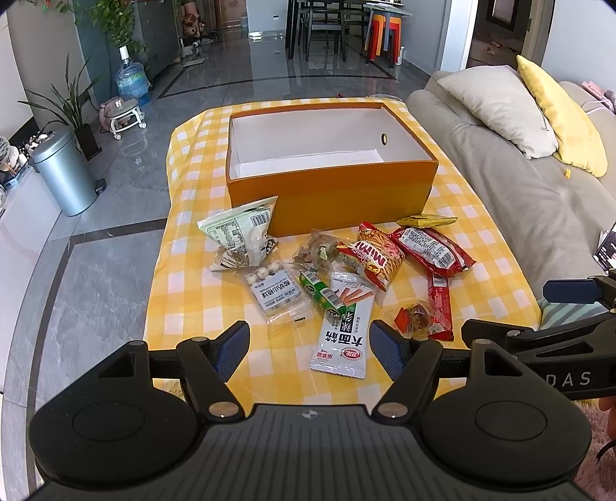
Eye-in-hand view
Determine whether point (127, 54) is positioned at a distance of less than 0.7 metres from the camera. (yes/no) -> No.
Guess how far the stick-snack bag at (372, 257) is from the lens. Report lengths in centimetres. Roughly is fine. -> 35 centimetres.
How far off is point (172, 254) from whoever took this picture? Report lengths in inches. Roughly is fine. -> 16 inches.
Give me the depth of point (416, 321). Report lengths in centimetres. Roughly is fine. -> 31 centimetres.
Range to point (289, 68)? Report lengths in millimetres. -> 2223 millimetres.
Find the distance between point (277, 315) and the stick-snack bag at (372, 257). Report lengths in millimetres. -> 136 millimetres.
